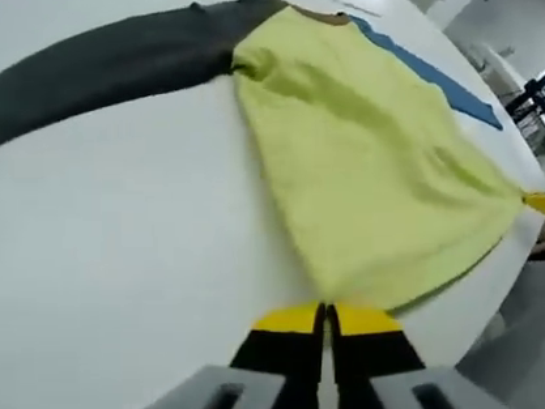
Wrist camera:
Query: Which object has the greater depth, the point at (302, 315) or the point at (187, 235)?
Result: point at (187, 235)
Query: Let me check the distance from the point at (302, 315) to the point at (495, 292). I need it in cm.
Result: 27.7
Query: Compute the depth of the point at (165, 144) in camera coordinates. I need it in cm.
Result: 18.2
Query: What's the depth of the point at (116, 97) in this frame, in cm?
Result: 18.2
